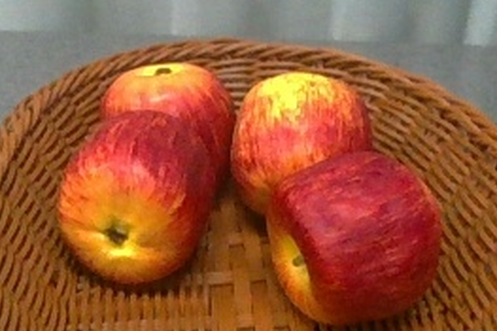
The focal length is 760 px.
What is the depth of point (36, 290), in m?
0.31
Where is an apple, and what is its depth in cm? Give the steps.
Pixel: (354, 220)
Opposite edges: (271, 250), (441, 224)
Apparent size = sqrt((441 - 271)^2 + (250 - 224)^2) = 172 px
Physical size: about 6.9 cm
Depth = focal length * physical size / apparent size = 760 * 6.9 / 172 = 30.5 cm
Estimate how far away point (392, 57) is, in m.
0.64
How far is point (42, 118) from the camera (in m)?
0.38
